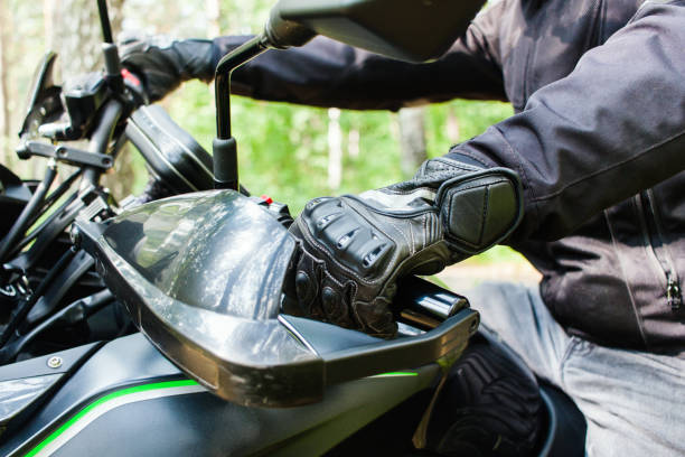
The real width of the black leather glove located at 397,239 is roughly thirteen centimetres.
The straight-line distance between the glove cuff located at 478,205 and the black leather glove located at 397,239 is nine centimetres.
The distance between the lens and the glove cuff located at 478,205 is eighty centimetres.
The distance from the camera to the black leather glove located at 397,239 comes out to seventy-seven centimetres.
